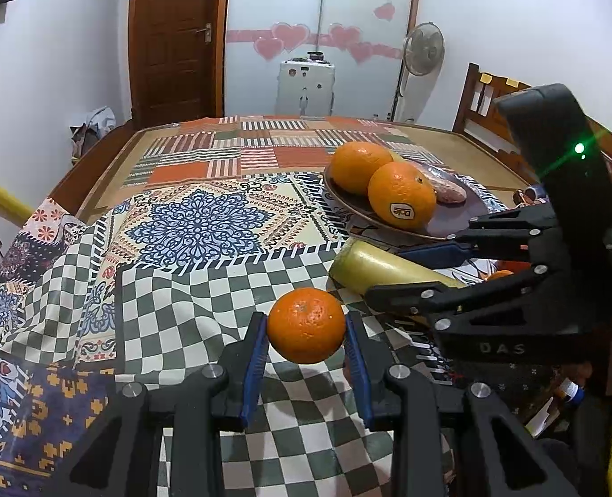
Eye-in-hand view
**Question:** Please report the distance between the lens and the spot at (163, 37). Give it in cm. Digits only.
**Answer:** 167.6

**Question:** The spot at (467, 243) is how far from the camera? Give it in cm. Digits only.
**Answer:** 16.1

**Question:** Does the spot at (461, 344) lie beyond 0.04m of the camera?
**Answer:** Yes

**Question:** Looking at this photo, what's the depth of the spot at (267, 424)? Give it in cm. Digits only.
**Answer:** 11.6

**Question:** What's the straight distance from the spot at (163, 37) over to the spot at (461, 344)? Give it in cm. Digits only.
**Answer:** 287.1

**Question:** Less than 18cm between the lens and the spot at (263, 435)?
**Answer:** Yes

